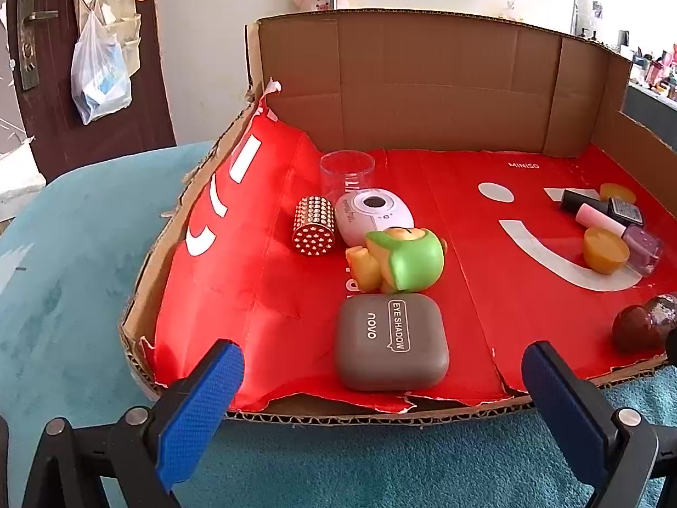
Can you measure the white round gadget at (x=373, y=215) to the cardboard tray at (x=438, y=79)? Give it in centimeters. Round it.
The white round gadget at (x=373, y=215) and the cardboard tray at (x=438, y=79) sit about 17 cm from each other.
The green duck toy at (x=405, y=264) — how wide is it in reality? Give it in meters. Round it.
Edge to edge, the green duck toy at (x=405, y=264) spans 0.03 m.
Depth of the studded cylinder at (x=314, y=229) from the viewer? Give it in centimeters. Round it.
The studded cylinder at (x=314, y=229) lies at roughly 19 cm from the camera.
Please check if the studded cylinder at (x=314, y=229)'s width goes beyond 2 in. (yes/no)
no
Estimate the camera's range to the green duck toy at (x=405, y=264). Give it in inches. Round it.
From the viewpoint of this photo, the green duck toy at (x=405, y=264) is 6 in away.
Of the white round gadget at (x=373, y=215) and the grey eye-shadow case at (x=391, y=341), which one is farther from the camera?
Of the grey eye-shadow case at (x=391, y=341) and the white round gadget at (x=373, y=215), the one farther from the camera is the white round gadget.
